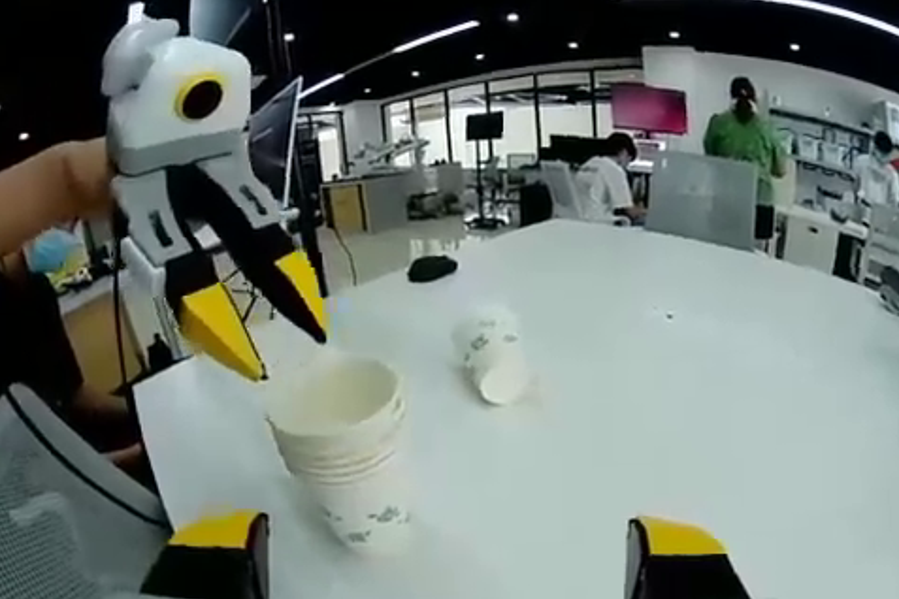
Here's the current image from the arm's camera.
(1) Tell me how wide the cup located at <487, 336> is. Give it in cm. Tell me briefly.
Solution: The true width of the cup located at <487, 336> is 5.5 centimeters.
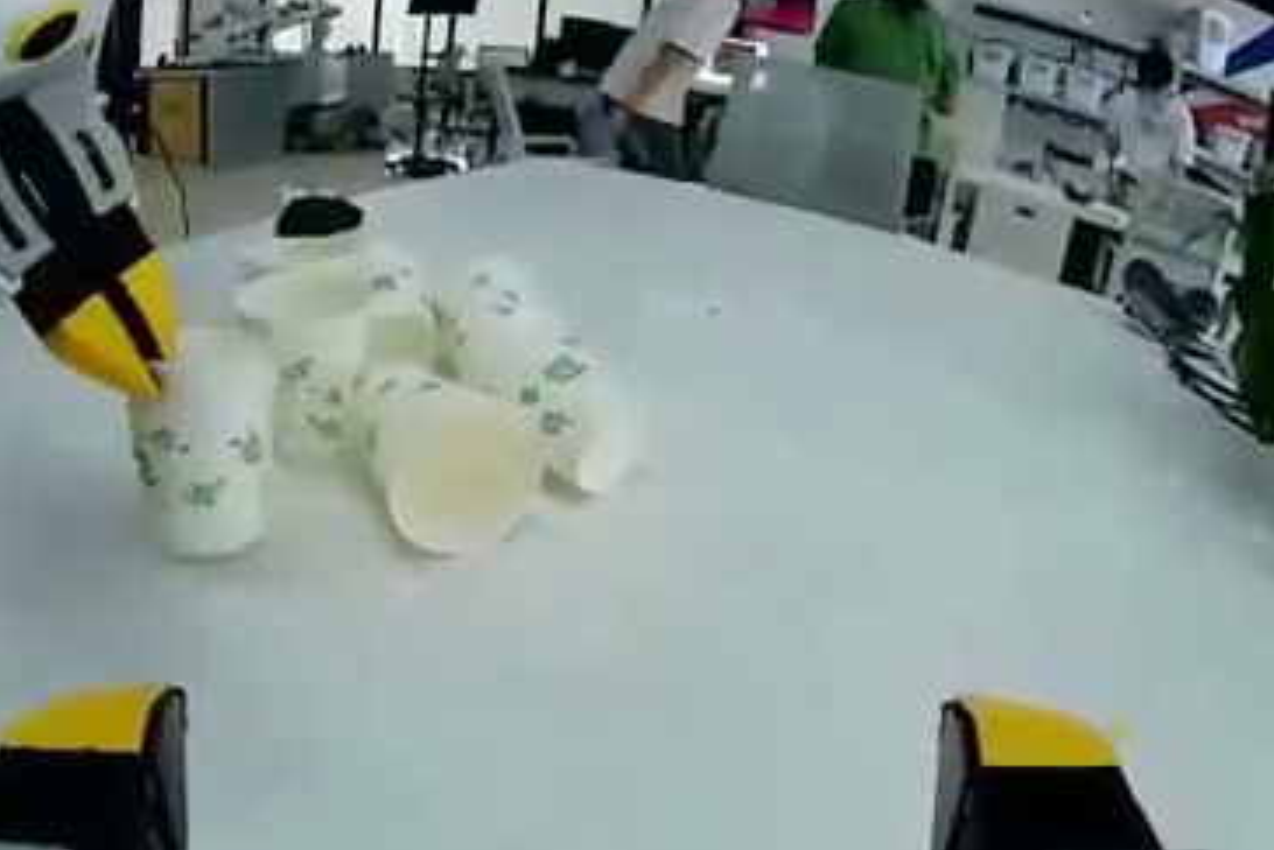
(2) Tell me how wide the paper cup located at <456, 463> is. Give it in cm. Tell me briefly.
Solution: The true width of the paper cup located at <456, 463> is 7.2 centimeters.
